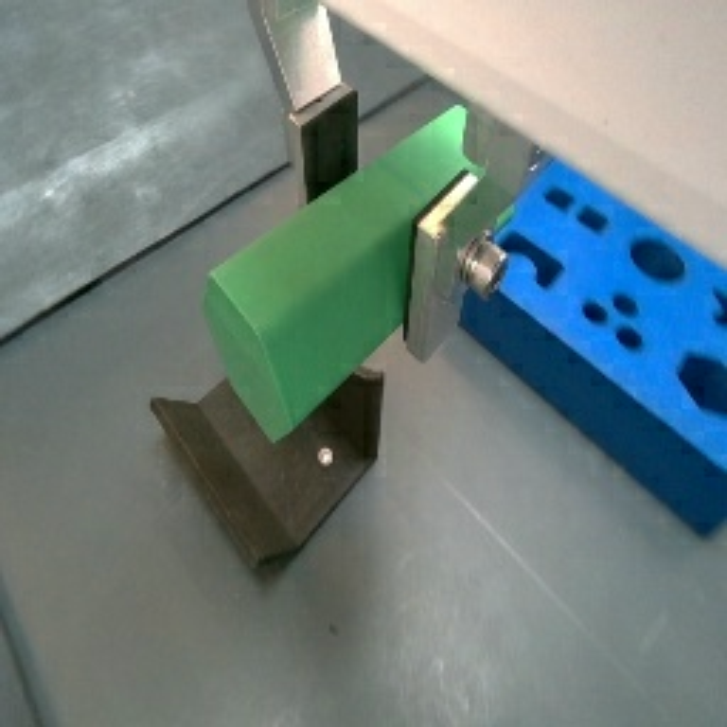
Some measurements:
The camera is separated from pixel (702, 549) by 0.294 meters.
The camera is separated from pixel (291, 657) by 0.259 meters.
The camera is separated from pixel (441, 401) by 0.350 meters.
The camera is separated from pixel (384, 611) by 0.272 meters.
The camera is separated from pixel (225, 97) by 0.465 meters.
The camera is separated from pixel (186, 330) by 0.381 meters.
